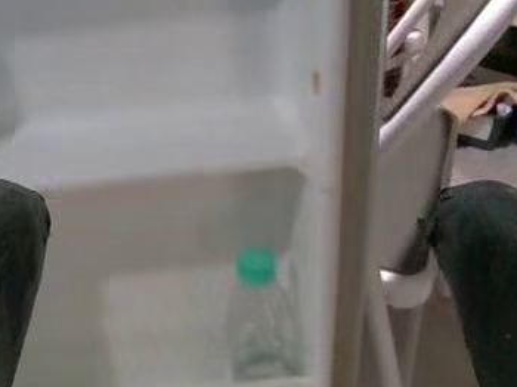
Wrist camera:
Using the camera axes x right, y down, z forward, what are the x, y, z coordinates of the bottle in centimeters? 5.4, 13.9, 56.2
